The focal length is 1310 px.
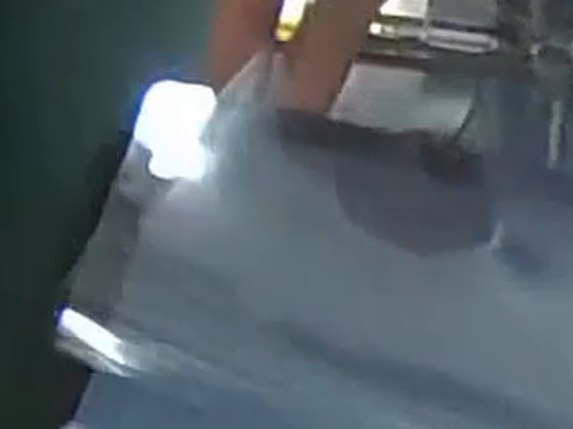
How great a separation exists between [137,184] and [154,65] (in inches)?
6.84

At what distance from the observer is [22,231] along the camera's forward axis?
44.2 cm

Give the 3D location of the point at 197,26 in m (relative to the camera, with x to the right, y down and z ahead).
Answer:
(-0.029, -0.061, 0.421)

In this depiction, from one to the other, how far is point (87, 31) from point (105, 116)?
3.1 cm

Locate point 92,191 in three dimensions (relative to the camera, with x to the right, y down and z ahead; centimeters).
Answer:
(-6.6, -0.8, 44.4)

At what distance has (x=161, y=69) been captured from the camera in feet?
1.399

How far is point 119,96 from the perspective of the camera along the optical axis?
431mm

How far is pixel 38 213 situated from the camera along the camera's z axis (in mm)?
442

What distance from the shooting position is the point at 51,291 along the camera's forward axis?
446 millimetres

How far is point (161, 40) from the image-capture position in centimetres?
42.1

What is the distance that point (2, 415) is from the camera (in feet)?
1.454

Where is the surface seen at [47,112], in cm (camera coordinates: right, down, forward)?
(-8.0, -3.4, 43.1)

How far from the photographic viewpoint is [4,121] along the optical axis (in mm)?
429

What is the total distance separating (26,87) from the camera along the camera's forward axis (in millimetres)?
426
